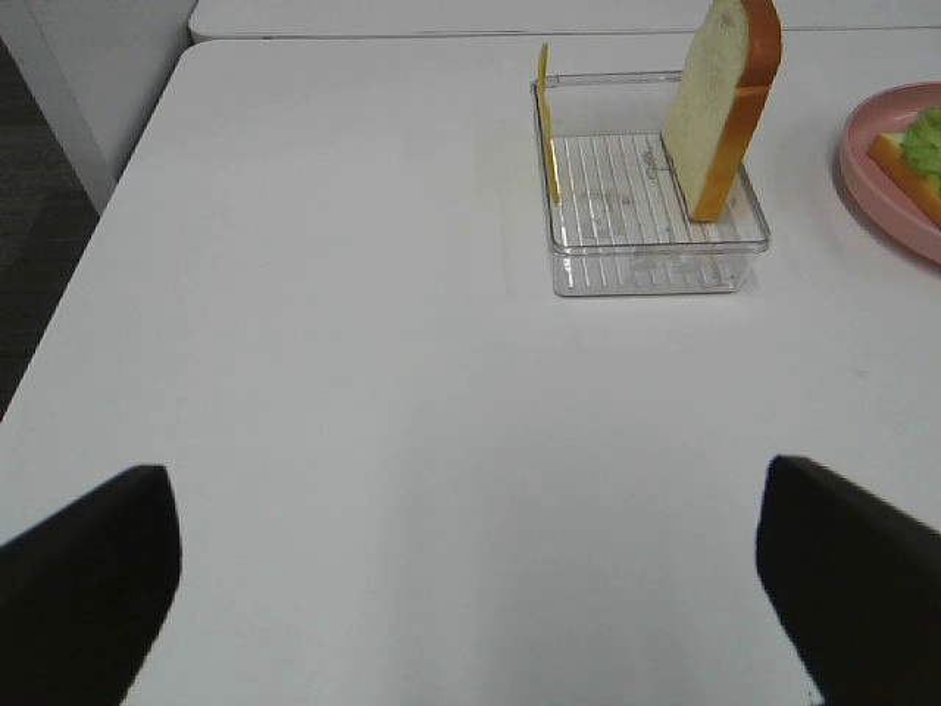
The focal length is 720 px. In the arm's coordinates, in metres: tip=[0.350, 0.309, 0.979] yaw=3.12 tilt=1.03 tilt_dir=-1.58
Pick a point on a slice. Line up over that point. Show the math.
Slice: pixel (732, 58)
Going straight down, the gripper lands: below the image
Error right in the image ≈ 0.163 m
Error up in the image ≈ 0.355 m
Image right, in the arm's axes = (cos(yaw), sin(yaw)) = (cos(3.12), sin(3.12)) = (-1.000, 0.022)
Image up, in the arm's axes = (-sin(yaw), cos(yaw)) = (-0.022, -1.000)
Move = error right · image right + error up · image up = 0.163 · (-1.000, 0.022) + 0.355 · (-0.022, -1.000) = (-0.171, -0.351) m
New position = tip + move = (0.350, 0.309) + (-0.171, -0.351) = (0.179, -0.042) m
Length of the move = √((-0.171)² + (-0.351)²) = 0.390 m
Already lined up (within 0.02 m)? 0.390 ≥ 0.02, so no
